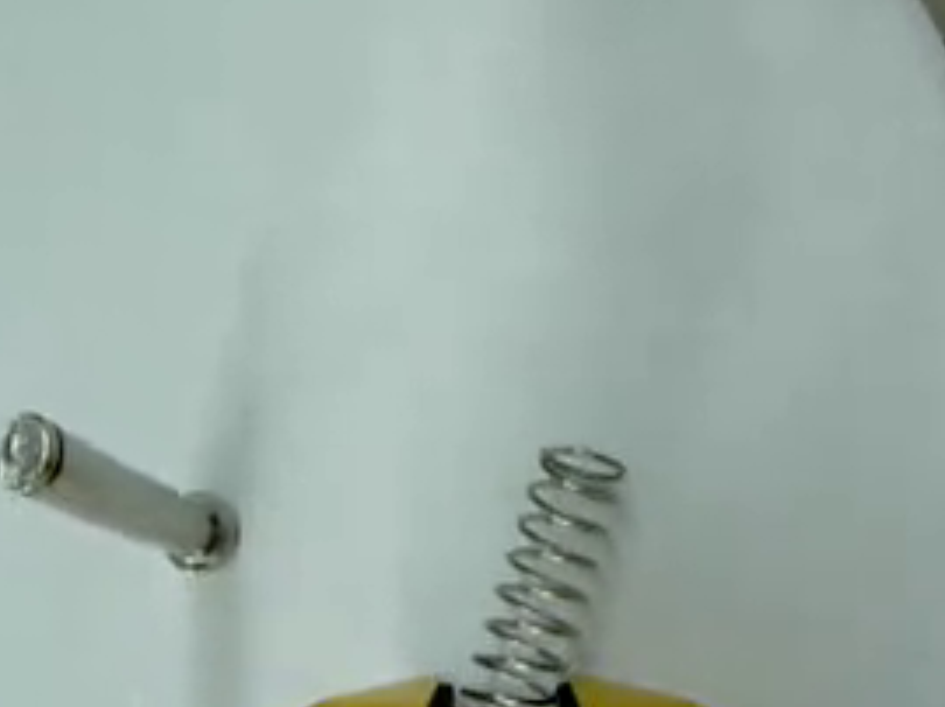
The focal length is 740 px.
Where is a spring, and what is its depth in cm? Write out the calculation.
Position in the image: (547, 589)
Endpoints: (501, 577), (590, 609)
Span in the image = √((590 - 501)² + (609 - 577)²) = 95 px
Physical span ≈ 1.7 cm
Distance from the camera = focal length · physical span / span in the image = 740 · 1.7 / 95 = 13.2 cm
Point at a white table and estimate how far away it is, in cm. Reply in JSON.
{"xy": [390, 5], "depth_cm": 19.7}
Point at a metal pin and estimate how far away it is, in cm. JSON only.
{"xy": [113, 498], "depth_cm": 10.3}
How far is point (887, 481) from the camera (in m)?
0.130
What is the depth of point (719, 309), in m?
0.148
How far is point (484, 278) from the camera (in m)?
0.156
